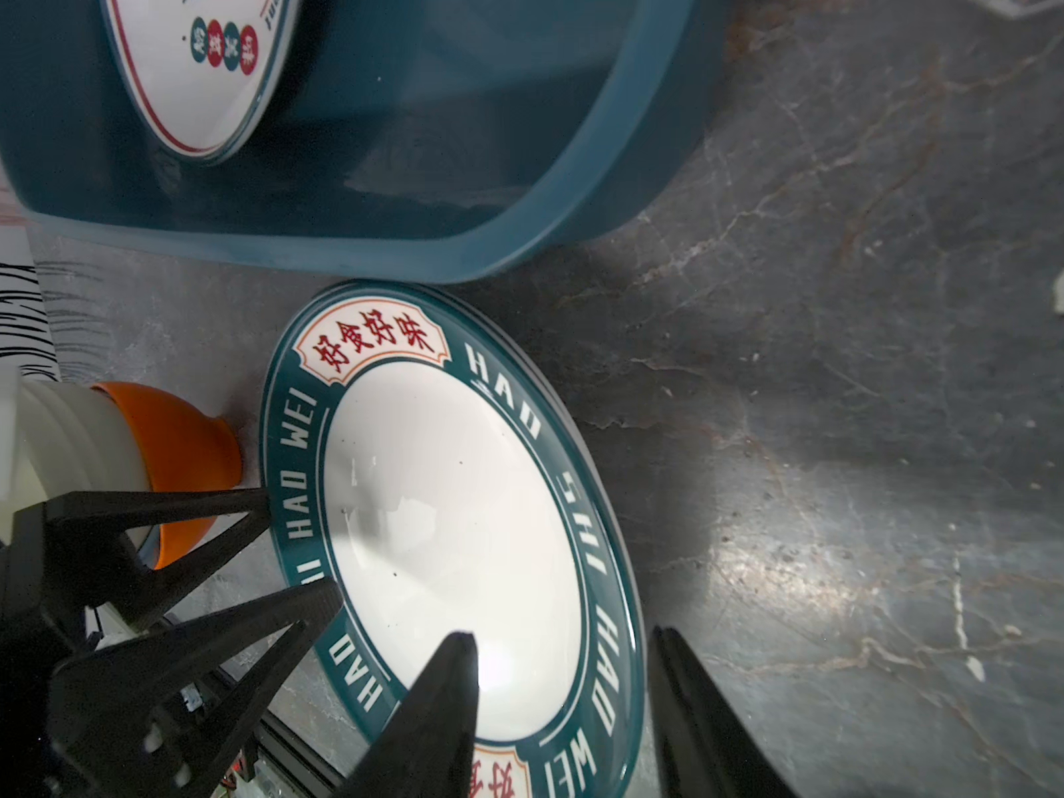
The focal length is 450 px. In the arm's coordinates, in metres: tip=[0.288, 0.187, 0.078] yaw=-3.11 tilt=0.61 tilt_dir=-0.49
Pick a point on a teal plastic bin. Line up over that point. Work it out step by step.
Teal plastic bin: at (469, 131)
Spot straight below the gripper: (612, 578)
Error right in the image ≈ -0.073 m
Error up in the image ≈ 0.125 m
Image right, in the arm's axes = (cos(yaw), sin(yaw)) = (cos(-3.11), sin(-3.11)) = (-1.000, -0.032)
Image up, in the arm's axes = (-sin(yaw), cos(yaw)) = (0.032, -1.000)
Move = error right * image right + error up * image up = -0.073 * (-1.000, -0.032) + 0.125 * (0.032, -1.000) = (0.077, -0.123) m
New position = tip + move = (0.288, 0.187) + (0.077, -0.123) = (0.365, 0.064) m
Distance to move = sqrt(0.077^2 + (-0.123)^2) = 0.145 m
Lined up before moving (within 0.02 m)? 0.145 >= 0.02, so no
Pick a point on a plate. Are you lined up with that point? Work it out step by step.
Plate: at (438, 497)
Spot straight below the gripper: (612, 578)
Error right in the image ≈ -0.089 m
Error up in the image ≈ -0.005 m, after correcting for the viewing angle (in raw pixels, the point is above the landing spot)
Image right, in the arm's axes = (cos(yaw), sin(yaw)) = (cos(-3.11), sin(-3.11)) = (-1.000, -0.032)
Image up, in the arm's axes = (-sin(yaw), cos(yaw)) = (0.032, -1.000)
Move = error right * image right + error up * image up = -0.089 * (-1.000, -0.032) + (-0.005) * (0.032, -1.000) = (0.089, 0.008) m
New position = tip + move = (0.288, 0.187) + (0.089, 0.008) = (0.377, 0.195) m
Distance to move = sqrt(0.089^2 + 0.008^2) = 0.089 m
Lined up (within 0.02 m)? 0.089 >= 0.02, so no
